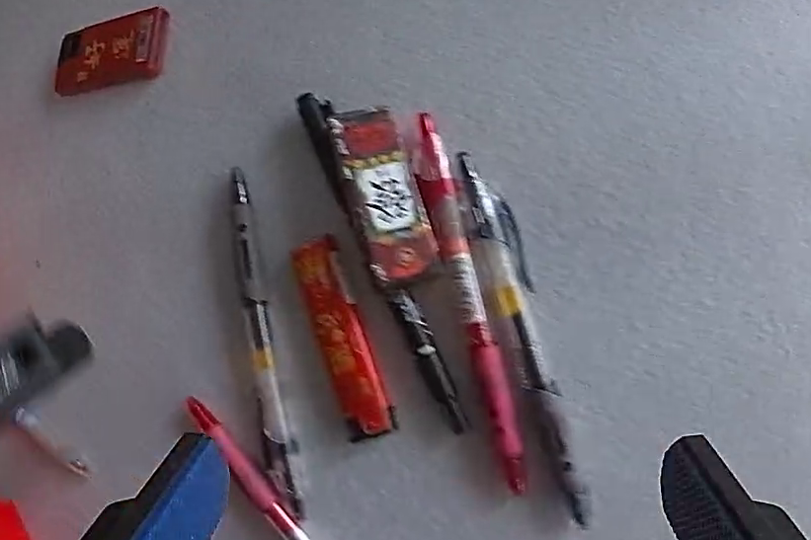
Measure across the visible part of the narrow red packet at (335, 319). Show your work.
Physical size ≈ 7.9 cm
Opposite edges: (308, 242), (377, 436)
Size in pixels = √((377 - 308)² + (436 - 242)²) = 206 px
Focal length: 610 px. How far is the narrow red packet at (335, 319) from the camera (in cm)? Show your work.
Depth = focal length × physical size / size in pixels = 610 × 7.9 / 206 = 23.4 cm
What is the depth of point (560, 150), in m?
0.22
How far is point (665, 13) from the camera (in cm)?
21.8
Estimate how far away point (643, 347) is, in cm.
21.4
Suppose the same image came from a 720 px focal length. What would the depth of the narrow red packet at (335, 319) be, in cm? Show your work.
Depth = focal length × physical size / size in pixels = 720 × 7.9 / 206 = 27.6 cm
